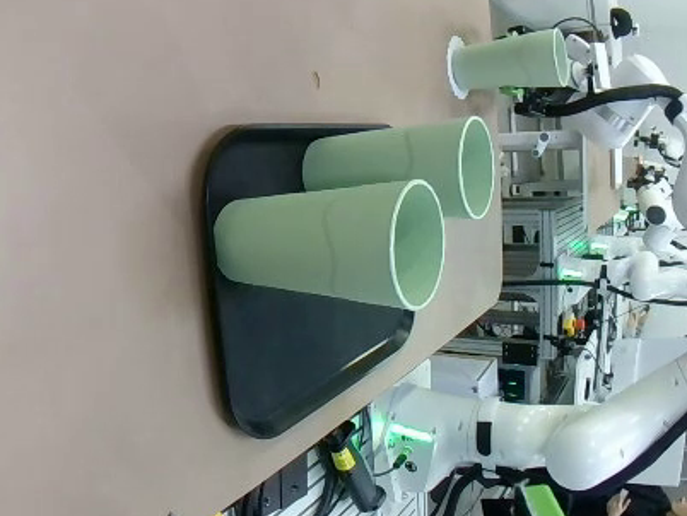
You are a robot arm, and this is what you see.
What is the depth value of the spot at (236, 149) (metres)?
Approx. 0.487 m
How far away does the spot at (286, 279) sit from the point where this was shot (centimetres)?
Approx. 43.5 cm
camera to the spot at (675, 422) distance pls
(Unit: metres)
Approx. 0.824 m
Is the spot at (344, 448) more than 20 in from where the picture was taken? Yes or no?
Yes
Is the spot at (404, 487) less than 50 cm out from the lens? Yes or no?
No
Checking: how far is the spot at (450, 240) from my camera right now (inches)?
Approx. 34.6 in
